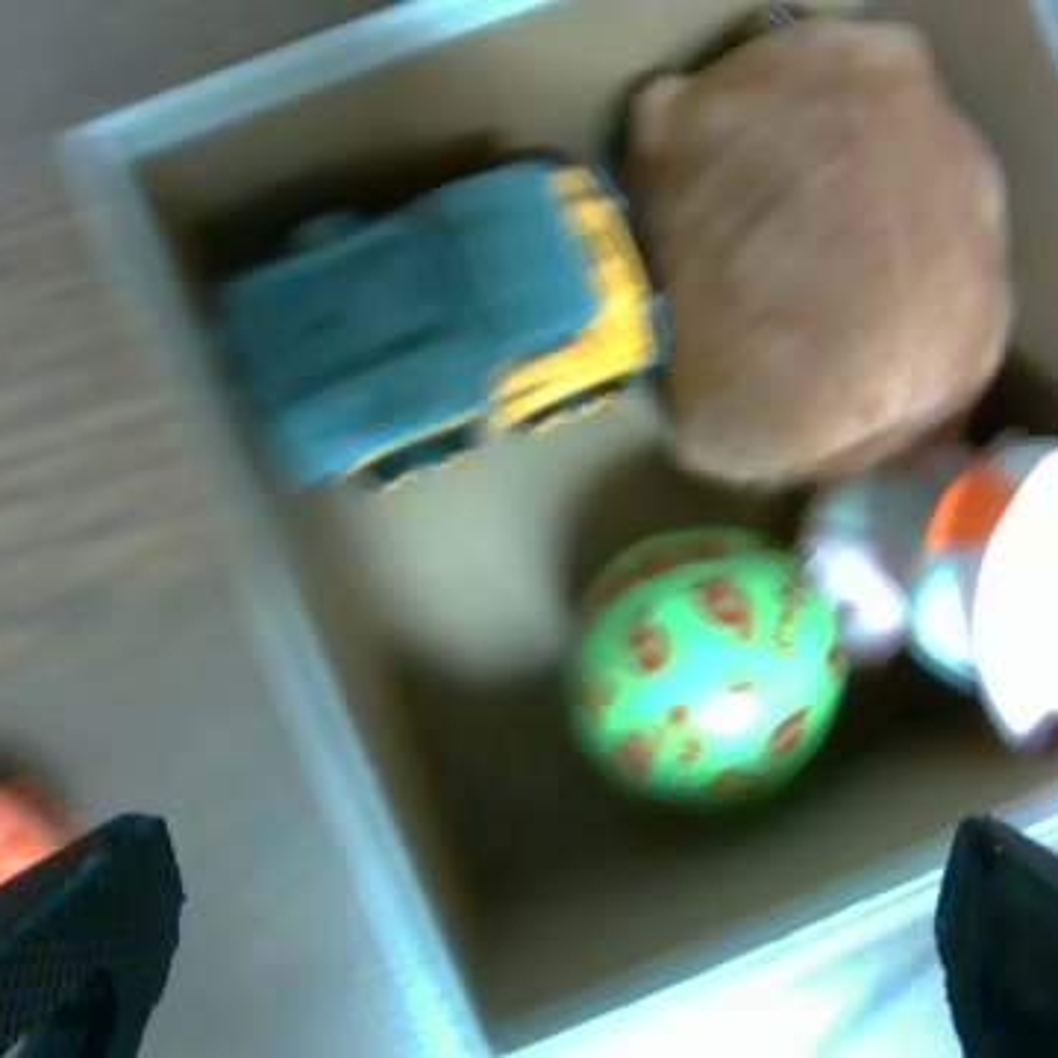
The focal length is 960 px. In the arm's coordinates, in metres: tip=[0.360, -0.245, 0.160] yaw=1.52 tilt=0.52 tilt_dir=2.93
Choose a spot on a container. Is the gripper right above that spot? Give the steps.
Container: pixel (571, 909)
Going straight down, the gripper lands at: (481, 689)
Gap right in the picture ≈ 0.020 m
Gap up in the picture ≈ -0.047 m
Picture right, in the arm's axes = (cos(yaw), sin(yaw)) = (cos(1.52), sin(1.52)) = (0.051, 0.999)
Picture up, in the arm's axes = (-sin(yaw), cos(yaw)) = (-0.999, 0.051)
Move = gap right * picture right + gap up * picture up = 0.020 * (0.051, 0.999) + (-0.047) * (-0.999, 0.051) = (0.048, 0.018) m
Target = tip + move = (0.360, -0.245) + (0.048, 0.018) = (0.408, -0.227) m
Distance to move = sqrt(0.048^2 + 0.018^2) = 0.051 m
Lined up (within 0.02 m)? 0.051 >= 0.02, so no
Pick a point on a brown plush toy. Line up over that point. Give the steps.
Brown plush toy: pixel (818, 186)
Going straight down, the gripper lands at: (481, 689)
Gap right in the picture ≈ 0.062 m
Gap up in the picture ≈ 0.108 m
Picture right, in the arm's axes = (cos(yaw), sin(yaw)) = (cos(1.52), sin(1.52)) = (0.051, 0.999)
Picture up, in the arm's axes = (-sin(yaw), cos(yaw)) = (-0.999, 0.051)
Move = gap right * picture right + gap up * picture up = 0.062 * (0.051, 0.999) + 0.108 * (-0.999, 0.051) = (-0.105, 0.067) m
Target = tip + move = (0.360, -0.245) + (-0.105, 0.067) = (0.255, -0.178) m
Distance to move = sqrt((-0.105)^2 + 0.067^2) = 0.125 m
Lined up to begin with (within 0.02 m)? 0.125 >= 0.02, so no
